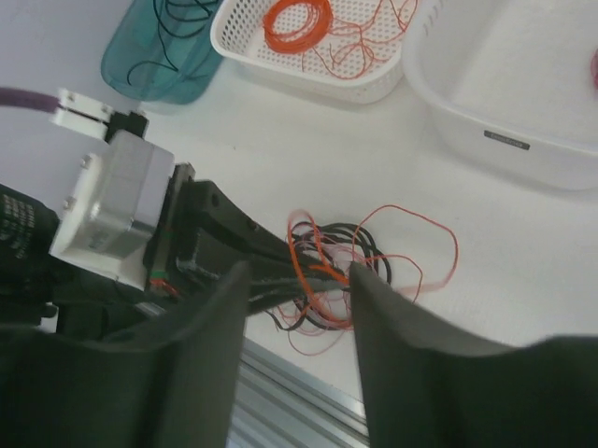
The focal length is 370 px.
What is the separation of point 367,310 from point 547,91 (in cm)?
50.1

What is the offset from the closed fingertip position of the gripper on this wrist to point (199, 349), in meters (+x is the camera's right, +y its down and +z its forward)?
(-0.020, 0.009, -0.071)

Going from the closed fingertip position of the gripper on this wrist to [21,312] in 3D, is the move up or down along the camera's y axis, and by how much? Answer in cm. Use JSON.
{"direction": "down", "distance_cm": 3.5}

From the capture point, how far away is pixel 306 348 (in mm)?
491

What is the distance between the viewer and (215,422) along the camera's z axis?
92 mm

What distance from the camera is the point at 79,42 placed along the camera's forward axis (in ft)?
2.28

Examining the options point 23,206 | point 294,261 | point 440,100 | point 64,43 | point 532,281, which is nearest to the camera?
point 23,206

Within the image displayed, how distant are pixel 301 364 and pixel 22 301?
0.35 m

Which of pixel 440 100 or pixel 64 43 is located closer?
pixel 440 100

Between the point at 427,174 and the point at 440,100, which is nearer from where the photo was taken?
the point at 440,100

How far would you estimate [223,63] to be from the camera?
709 mm

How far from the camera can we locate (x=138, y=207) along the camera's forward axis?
0.14 meters

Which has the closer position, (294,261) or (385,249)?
(294,261)

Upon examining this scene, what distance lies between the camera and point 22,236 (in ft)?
0.59

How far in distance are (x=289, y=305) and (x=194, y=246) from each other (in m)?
0.35

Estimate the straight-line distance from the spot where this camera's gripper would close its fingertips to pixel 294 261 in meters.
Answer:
0.09

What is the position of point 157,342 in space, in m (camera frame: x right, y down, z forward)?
(-0.027, 0.021, 0.069)

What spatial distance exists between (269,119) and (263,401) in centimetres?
44.2

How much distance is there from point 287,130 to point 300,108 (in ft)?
0.14

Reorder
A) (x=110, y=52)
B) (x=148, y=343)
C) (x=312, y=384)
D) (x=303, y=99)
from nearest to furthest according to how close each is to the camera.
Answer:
(x=148, y=343), (x=312, y=384), (x=303, y=99), (x=110, y=52)

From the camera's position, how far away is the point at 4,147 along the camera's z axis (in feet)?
2.11

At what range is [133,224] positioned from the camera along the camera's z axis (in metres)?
0.14

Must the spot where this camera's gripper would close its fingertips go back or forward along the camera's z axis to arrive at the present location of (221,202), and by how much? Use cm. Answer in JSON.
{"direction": "forward", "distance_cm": 5.8}

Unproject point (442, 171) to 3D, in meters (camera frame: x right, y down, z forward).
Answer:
(0.190, -0.077, 0.486)

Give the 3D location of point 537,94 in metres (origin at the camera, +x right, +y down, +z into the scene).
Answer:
(0.305, -0.172, 0.463)

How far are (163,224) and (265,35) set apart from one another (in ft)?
1.96

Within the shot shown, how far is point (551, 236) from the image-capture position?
1.368 ft
